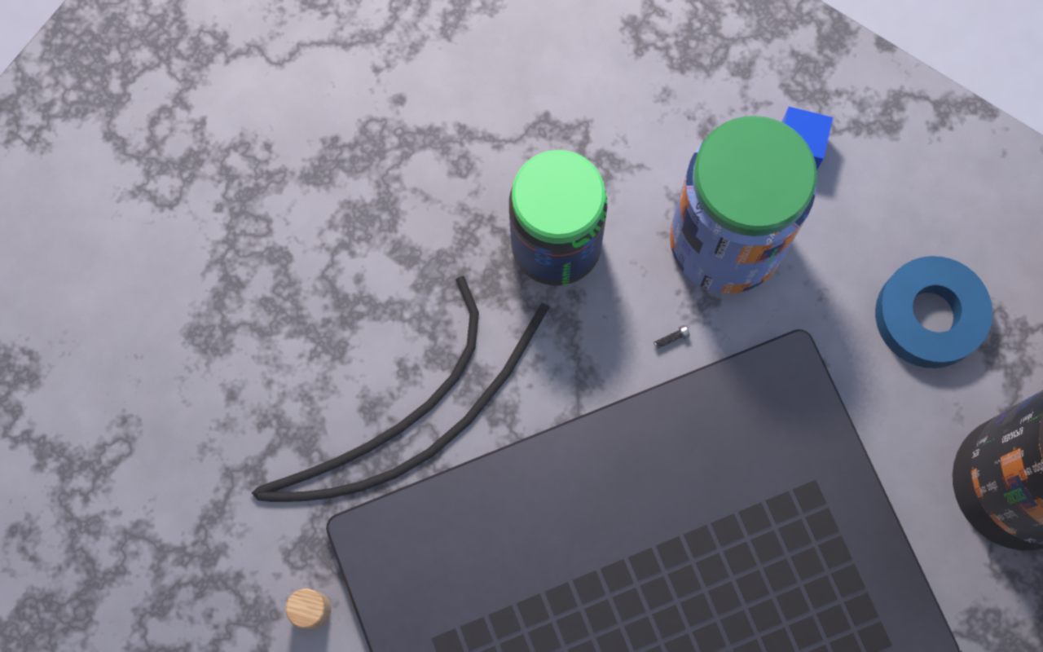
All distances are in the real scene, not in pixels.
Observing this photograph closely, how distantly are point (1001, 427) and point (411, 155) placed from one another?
42.4cm

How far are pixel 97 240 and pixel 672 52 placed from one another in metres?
0.419

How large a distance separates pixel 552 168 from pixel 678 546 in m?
0.250

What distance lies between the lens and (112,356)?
2.928ft

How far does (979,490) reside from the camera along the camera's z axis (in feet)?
2.678

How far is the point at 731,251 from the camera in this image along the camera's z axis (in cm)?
80.8

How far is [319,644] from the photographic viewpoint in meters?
0.844

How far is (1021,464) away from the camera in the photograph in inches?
29.23

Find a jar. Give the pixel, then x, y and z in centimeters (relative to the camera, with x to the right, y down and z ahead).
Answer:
[557, 217], at (2.2, -6.5, 80.5)

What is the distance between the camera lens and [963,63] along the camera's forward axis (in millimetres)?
1629

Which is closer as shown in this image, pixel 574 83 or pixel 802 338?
pixel 802 338

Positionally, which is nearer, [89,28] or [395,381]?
[395,381]

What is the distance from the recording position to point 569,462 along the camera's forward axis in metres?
0.859

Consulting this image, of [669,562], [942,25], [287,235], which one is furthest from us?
[942,25]

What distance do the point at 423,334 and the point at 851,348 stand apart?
0.934ft

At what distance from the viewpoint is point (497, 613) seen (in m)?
0.834

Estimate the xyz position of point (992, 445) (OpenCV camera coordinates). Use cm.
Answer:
(27.9, 7.1, 79.3)

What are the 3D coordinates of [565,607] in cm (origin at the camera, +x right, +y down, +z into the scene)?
(2.7, 17.6, 83.5)
